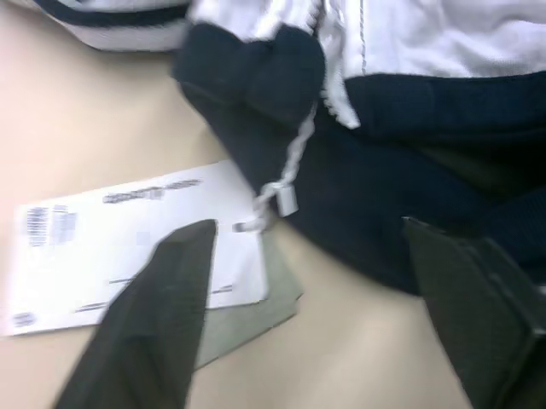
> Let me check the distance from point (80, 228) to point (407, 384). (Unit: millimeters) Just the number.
139
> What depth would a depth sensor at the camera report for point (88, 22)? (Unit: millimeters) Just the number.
150
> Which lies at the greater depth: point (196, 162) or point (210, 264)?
point (196, 162)
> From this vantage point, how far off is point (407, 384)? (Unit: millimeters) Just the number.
104
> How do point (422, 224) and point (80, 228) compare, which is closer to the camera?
point (422, 224)
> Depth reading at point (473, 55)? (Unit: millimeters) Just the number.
119
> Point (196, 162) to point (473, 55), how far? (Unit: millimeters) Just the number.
111
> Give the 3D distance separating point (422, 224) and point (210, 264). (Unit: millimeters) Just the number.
61
